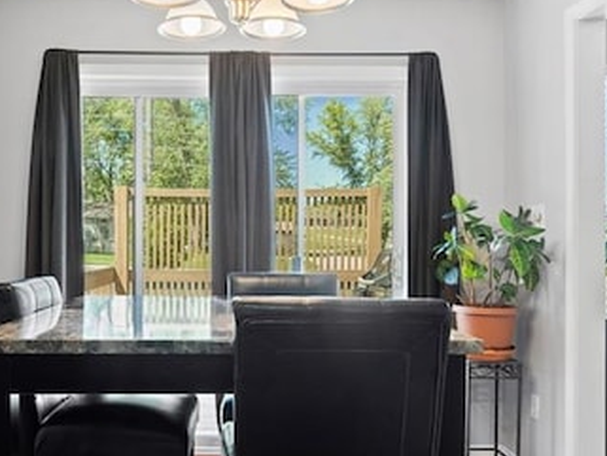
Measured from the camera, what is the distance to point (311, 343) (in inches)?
54.5

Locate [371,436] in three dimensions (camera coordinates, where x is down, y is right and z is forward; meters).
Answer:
(0.46, 0.15, 1.46)

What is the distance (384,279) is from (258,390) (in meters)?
1.56

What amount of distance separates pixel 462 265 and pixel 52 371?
2282 mm

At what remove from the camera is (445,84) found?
3924 mm

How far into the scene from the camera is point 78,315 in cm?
208

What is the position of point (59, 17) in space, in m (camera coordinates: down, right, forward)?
(-1.19, -1.39, 3.71)

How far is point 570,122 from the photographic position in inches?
121

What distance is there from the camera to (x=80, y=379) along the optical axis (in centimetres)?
162

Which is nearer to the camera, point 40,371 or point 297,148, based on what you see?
point 40,371

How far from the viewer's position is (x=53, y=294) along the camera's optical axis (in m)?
2.45

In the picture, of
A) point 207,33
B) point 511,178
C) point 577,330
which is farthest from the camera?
point 511,178

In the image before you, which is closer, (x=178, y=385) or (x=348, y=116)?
(x=178, y=385)

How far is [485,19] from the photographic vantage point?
3.95m

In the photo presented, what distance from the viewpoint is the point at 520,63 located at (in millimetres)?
3689

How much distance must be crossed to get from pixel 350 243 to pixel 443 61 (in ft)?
3.83

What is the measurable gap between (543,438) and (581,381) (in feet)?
1.55

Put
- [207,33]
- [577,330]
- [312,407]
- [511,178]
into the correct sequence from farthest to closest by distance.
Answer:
[511,178] > [577,330] > [207,33] > [312,407]

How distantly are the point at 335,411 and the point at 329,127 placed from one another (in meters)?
2.74

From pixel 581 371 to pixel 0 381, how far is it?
8.01 ft

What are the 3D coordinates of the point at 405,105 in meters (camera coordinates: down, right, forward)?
(-0.71, 0.59, 3.96)

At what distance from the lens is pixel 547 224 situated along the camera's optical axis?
3.31 m

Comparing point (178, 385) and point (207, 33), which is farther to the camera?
point (207, 33)
